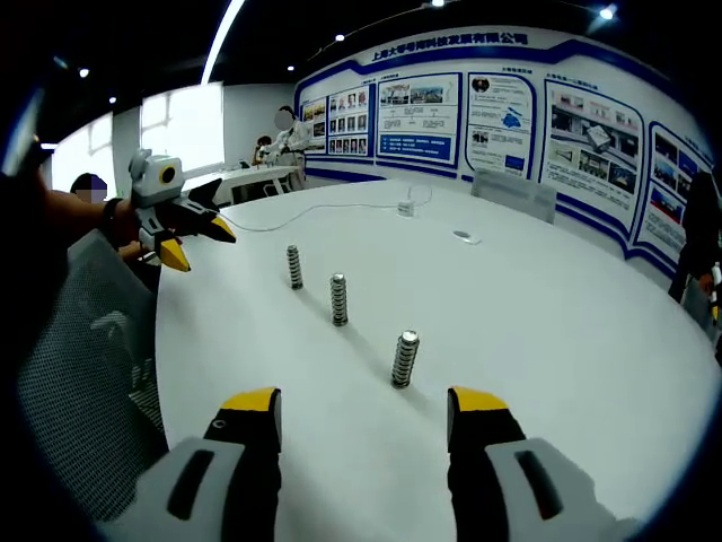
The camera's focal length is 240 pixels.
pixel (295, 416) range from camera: 15.9 centimetres
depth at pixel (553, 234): 61.9 centimetres
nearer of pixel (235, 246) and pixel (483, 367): pixel (483, 367)
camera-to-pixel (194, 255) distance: 39.6 centimetres
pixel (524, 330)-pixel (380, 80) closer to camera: pixel (524, 330)
